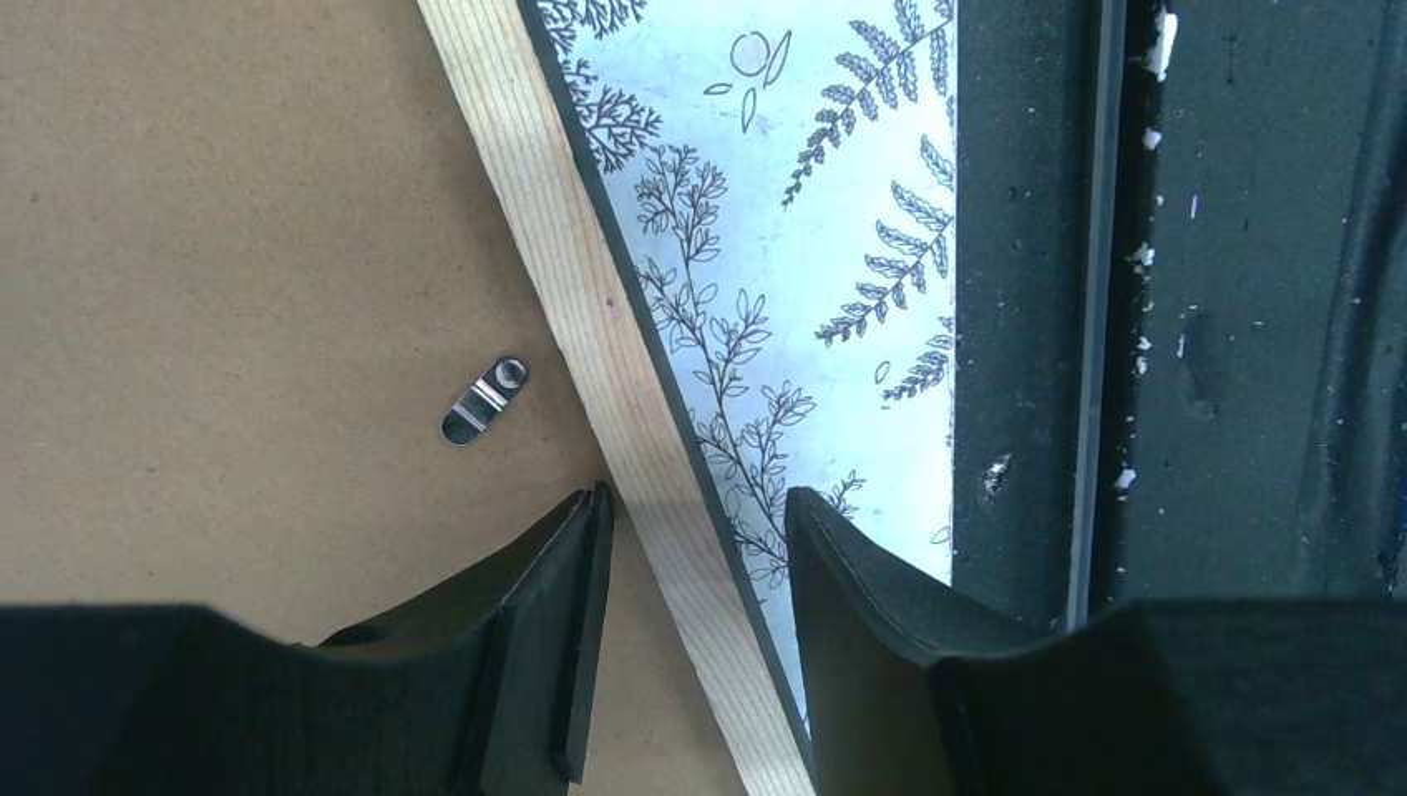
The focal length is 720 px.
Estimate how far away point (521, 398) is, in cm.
14.4
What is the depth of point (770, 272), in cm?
14.5
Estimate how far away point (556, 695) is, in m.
0.097
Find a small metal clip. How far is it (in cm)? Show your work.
Pixel: (500, 382)
Opposite edges: (447, 441), (521, 360)
Size in the image = √((521 − 447)² + (441 − 360)²) = 110 px
True size ≈ 2.3 cm
Distance from the camera = focal length × true size ÷ size in the image = 720 × 2.3 ÷ 110 = 15.1 cm
